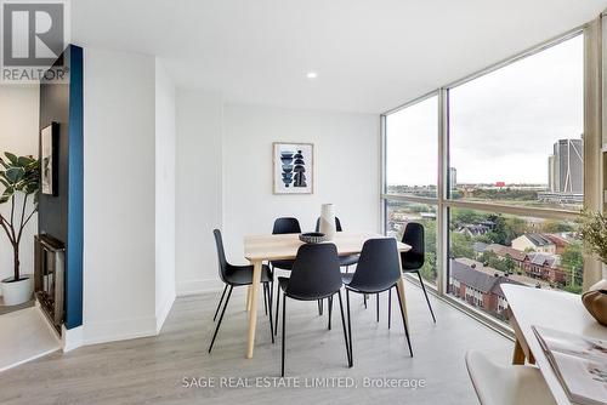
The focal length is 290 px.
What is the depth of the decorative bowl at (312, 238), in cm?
263.5
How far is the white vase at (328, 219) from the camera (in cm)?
279.3
